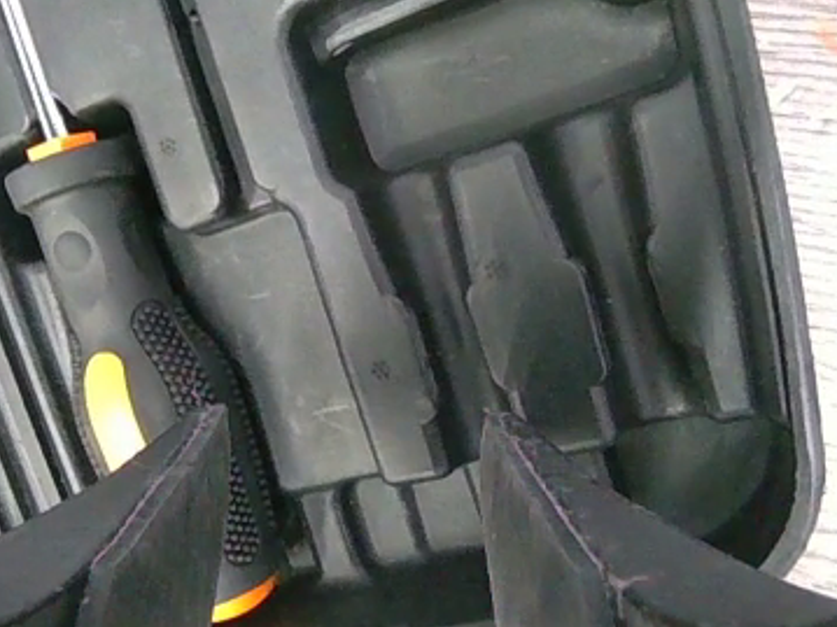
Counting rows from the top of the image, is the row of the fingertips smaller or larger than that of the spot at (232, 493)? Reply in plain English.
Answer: The row number is smaller for the fingertips.
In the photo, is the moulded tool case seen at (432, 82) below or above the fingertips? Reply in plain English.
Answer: In the photo, the moulded tool case seen at (432, 82) is above the fingertips.
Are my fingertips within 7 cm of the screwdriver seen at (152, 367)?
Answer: Yes.
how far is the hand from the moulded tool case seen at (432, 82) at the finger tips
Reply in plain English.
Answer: 6.1 cm.
